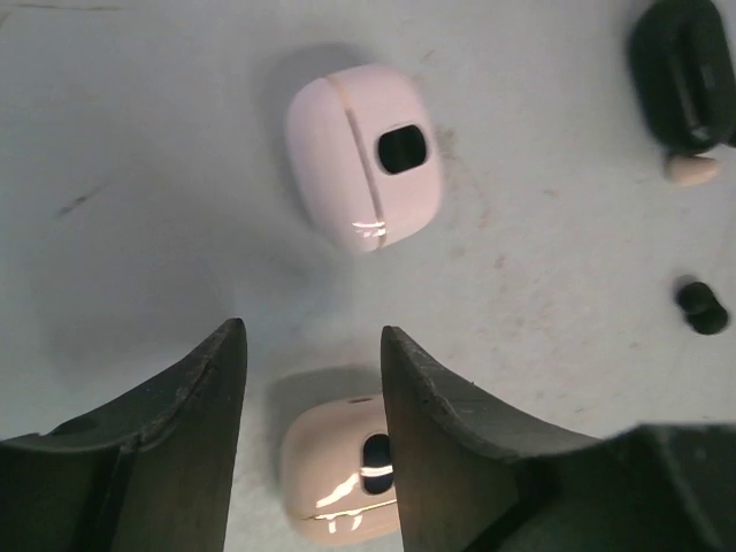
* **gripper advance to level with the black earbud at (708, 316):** 2 inches
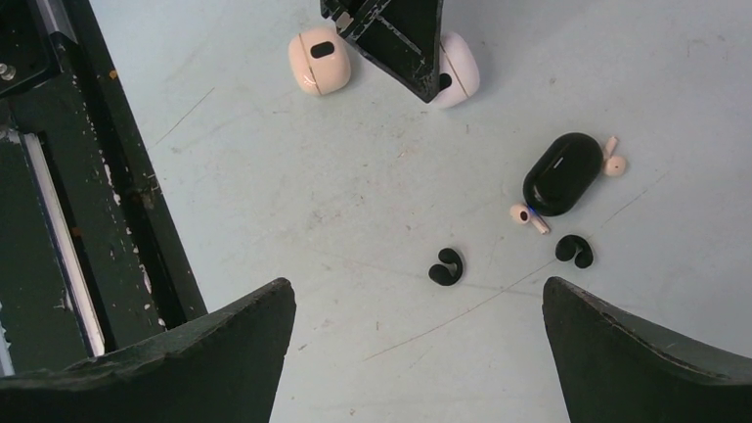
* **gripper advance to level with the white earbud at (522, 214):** 5 inches
